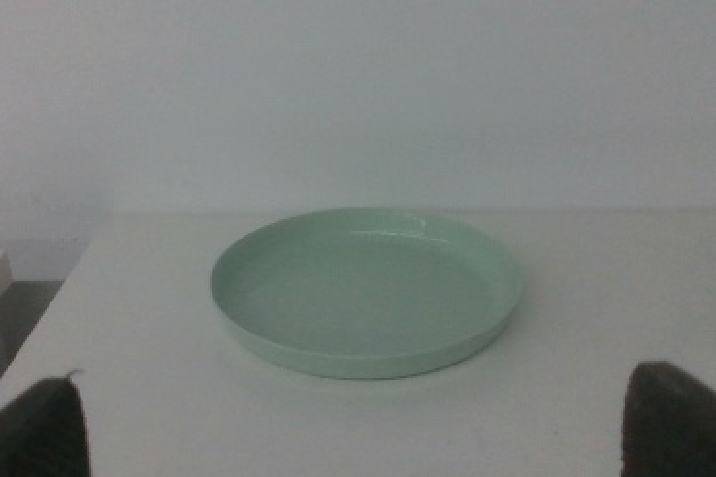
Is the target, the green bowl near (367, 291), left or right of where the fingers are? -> right
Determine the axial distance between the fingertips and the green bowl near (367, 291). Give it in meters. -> 0.382 m
